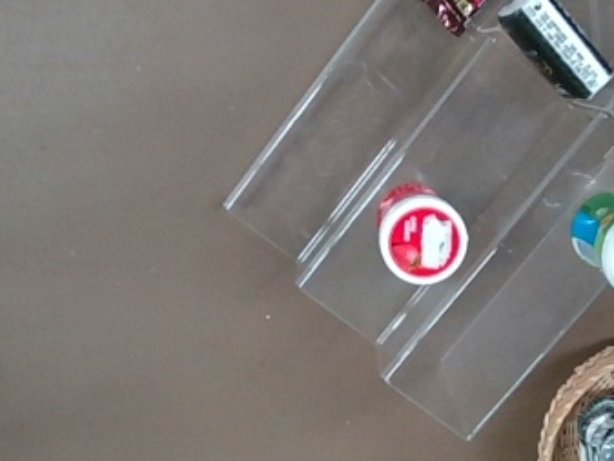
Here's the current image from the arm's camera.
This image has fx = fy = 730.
(1) Report the depth value at the point at [214, 410].
a: 141 cm
b: 14 cm
c: 30 cm
d: 65 cm
Solution: d: 65 cm
(2) In three-dimensional space, how far apart are the point at [308, 92] and the point at [155, 130]?
a: 22 cm
b: 13 cm
Solution: b: 13 cm
(3) How far into the scene is the point at [130, 352], counting from the camera?
a: 8 cm
b: 64 cm
c: 16 cm
d: 32 cm
Solution: b: 64 cm
(4) Is the gap between the camera and the point at [308, 92] smaller than 80 cm?
a: No
b: Yes
Solution: b: Yes
